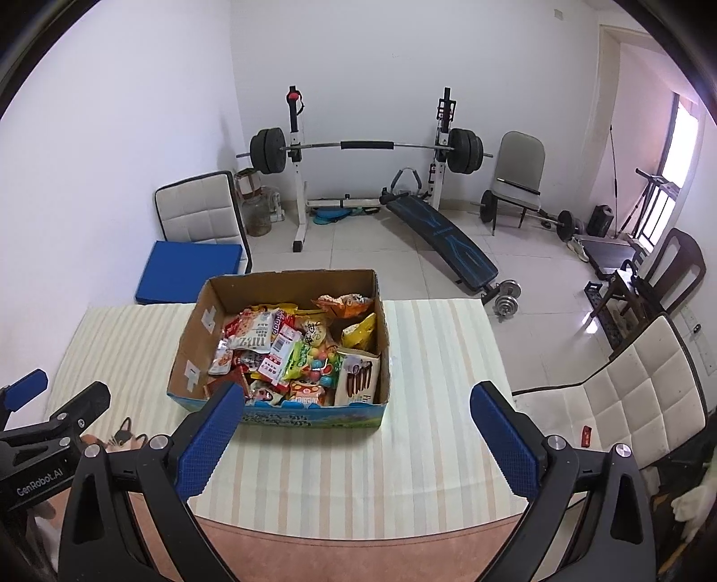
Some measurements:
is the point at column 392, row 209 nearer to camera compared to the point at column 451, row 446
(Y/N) N
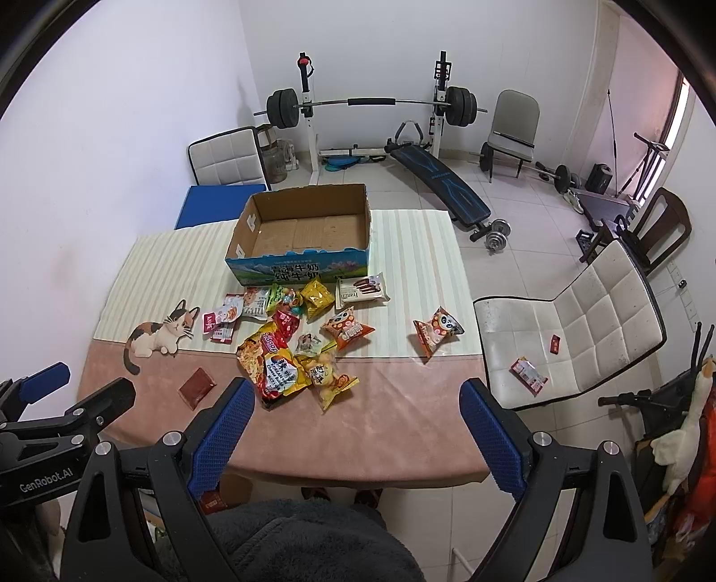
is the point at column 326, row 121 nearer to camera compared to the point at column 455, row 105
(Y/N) N
